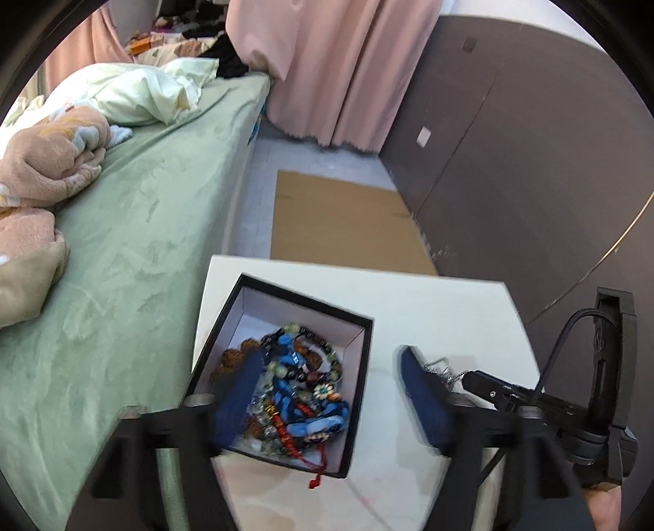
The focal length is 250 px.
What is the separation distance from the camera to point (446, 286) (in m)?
0.32

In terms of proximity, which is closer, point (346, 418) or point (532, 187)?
point (346, 418)

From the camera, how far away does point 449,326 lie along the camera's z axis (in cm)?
27.6

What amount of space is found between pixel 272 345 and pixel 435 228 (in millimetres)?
1033

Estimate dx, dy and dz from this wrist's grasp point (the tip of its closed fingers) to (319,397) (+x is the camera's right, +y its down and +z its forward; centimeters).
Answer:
(-0.7, 4.5, 3.5)

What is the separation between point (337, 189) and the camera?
1.18 meters

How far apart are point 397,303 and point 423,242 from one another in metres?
0.93

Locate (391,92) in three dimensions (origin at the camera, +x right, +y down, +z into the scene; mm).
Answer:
(361, -1107, 1107)

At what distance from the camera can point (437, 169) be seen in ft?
3.26

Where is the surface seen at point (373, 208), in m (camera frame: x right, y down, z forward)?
(0.215, -0.366, 1.163)

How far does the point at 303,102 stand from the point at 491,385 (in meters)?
1.51

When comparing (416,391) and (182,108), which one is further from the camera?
(182,108)

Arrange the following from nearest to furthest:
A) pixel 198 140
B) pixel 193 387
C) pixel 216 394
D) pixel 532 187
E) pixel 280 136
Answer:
pixel 216 394, pixel 193 387, pixel 198 140, pixel 532 187, pixel 280 136

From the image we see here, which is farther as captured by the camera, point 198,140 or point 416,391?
point 198,140

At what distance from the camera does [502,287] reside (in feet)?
1.15

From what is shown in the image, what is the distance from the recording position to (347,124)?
1.29m

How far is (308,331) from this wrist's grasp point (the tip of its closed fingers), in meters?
0.08

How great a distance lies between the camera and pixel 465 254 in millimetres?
853

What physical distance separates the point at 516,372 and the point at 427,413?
0.30 meters

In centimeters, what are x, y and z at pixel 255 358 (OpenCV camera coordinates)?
(-3.0, 3.1, 9.8)

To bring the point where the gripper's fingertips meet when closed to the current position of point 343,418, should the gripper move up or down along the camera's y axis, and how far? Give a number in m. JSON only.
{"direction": "down", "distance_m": 0.049}

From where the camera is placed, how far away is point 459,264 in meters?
0.88

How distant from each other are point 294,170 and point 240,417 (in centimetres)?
129.8

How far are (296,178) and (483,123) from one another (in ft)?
2.93

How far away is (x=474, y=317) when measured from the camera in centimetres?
29.6

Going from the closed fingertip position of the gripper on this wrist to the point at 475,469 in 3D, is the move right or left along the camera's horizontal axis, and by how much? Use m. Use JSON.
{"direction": "right", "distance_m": 0.038}

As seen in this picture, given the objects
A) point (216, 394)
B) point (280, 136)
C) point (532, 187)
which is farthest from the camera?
point (280, 136)
